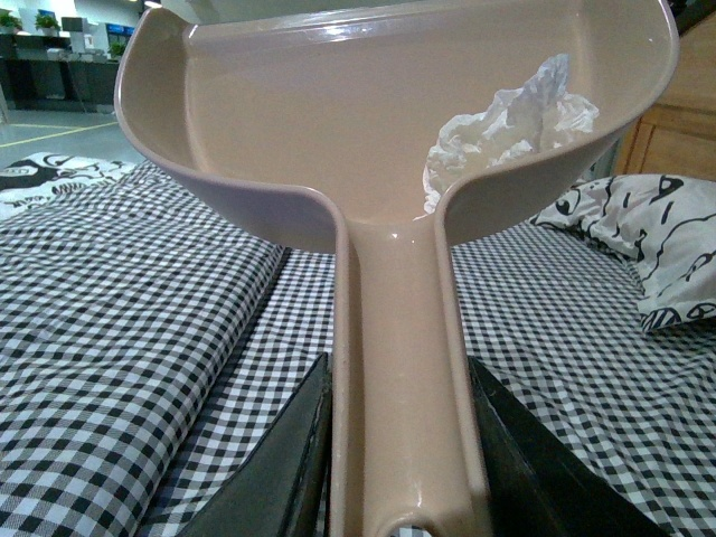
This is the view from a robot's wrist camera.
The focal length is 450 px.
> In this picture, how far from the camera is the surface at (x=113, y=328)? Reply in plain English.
Roughly 21.0 inches.
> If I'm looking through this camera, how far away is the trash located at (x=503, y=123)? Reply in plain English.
I'd estimate 6.8 inches.
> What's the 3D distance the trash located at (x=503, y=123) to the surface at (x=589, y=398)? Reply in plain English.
~20.6 inches
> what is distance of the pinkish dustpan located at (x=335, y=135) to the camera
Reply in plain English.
The pinkish dustpan located at (x=335, y=135) sits about 7.7 inches away.
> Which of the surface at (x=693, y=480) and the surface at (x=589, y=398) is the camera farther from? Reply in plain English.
The surface at (x=589, y=398), it's more distant.
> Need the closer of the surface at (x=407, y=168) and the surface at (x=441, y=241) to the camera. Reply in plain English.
The surface at (x=441, y=241) is closer to the camera.
